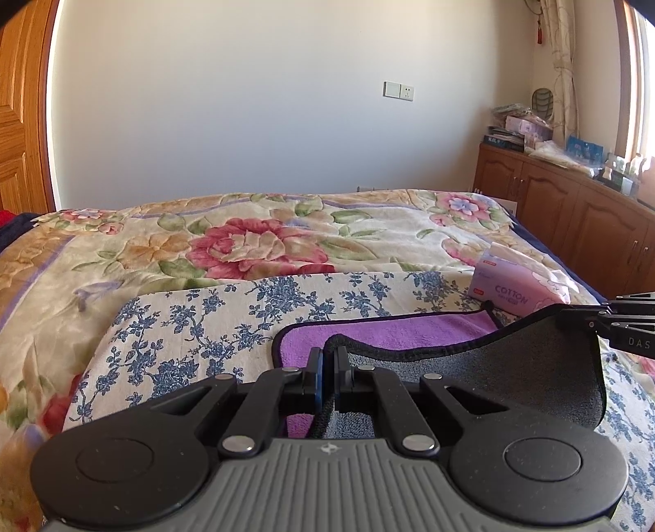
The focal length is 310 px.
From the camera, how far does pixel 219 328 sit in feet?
1.080

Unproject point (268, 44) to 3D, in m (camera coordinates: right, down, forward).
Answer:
(-0.295, -1.139, 1.096)

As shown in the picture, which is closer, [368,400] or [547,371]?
[368,400]

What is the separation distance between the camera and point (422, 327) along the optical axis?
34.8 cm

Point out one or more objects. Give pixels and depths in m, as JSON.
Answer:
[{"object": "wooden cabinet", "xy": [573, 221], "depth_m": 1.006}, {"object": "blue-flowered cloth", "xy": [197, 327], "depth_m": 0.326}]

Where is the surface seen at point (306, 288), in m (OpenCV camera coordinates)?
(-0.033, 0.007, 0.414)

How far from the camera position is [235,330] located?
330mm

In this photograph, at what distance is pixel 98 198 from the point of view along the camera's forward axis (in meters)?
1.261

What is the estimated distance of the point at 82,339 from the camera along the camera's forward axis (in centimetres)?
29.7

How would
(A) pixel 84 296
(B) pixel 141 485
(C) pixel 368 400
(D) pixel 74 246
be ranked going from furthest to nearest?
1. (D) pixel 74 246
2. (A) pixel 84 296
3. (C) pixel 368 400
4. (B) pixel 141 485

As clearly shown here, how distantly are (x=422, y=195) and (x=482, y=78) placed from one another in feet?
4.047

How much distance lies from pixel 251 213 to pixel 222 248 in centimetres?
17.0

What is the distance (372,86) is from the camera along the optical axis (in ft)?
4.293

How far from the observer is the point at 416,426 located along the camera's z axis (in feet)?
0.216

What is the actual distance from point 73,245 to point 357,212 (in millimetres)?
678

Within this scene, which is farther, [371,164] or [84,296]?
[371,164]

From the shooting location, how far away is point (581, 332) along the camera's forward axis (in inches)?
7.51

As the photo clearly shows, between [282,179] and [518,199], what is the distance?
49.17 inches
